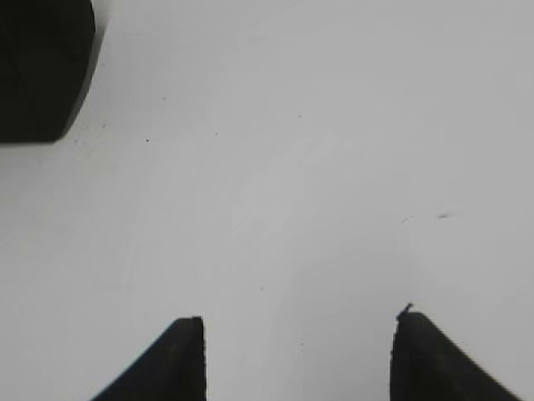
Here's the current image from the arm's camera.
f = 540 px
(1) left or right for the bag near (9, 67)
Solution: Compared with the jaws, the bag near (9, 67) is off to the left.
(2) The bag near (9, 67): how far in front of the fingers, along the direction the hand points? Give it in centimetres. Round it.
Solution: The axial distance from the jaws to the bag near (9, 67) is 30 cm.
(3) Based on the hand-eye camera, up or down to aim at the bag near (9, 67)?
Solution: In the gripper's camera frame, the direction toward the bag near (9, 67) is up.
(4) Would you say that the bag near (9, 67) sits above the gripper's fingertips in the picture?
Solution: Yes.
